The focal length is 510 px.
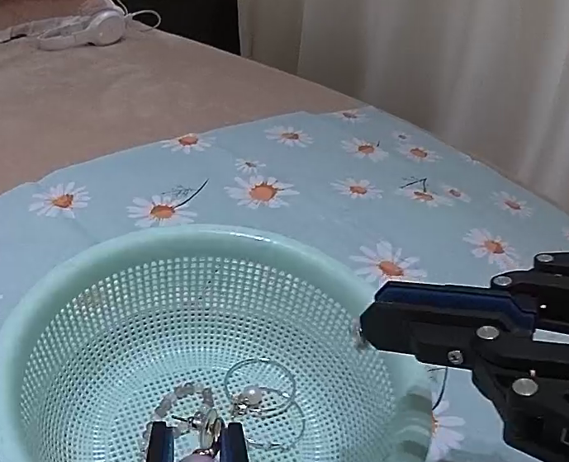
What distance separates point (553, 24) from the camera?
946 mm

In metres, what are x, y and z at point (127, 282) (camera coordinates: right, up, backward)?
(-0.091, -0.029, -0.286)

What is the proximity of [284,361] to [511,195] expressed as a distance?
1.559ft

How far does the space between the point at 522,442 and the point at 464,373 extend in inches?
9.35

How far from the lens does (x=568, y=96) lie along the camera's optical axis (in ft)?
3.23

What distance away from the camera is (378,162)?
61.8 cm

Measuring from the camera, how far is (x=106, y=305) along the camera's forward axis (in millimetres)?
281

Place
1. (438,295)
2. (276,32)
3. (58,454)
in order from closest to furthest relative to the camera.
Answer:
(438,295) → (58,454) → (276,32)

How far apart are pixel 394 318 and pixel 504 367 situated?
4.6 centimetres

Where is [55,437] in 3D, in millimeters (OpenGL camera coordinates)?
(-117, -106, -227)

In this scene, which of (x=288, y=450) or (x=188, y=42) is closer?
(x=288, y=450)

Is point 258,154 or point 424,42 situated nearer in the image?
point 258,154

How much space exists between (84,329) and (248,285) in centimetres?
10.3

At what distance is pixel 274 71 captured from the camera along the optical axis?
0.95 m

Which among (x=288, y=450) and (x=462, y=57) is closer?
(x=288, y=450)

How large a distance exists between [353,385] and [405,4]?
3.888 ft

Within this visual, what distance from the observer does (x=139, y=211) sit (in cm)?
44.7

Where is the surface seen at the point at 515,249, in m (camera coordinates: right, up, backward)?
(0.242, -0.011, -0.493)

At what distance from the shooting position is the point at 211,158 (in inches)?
21.72

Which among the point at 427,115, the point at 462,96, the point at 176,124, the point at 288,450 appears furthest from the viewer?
the point at 427,115

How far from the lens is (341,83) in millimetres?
1459

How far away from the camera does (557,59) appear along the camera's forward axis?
97.3 cm

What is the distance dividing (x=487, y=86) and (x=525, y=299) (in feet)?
3.62
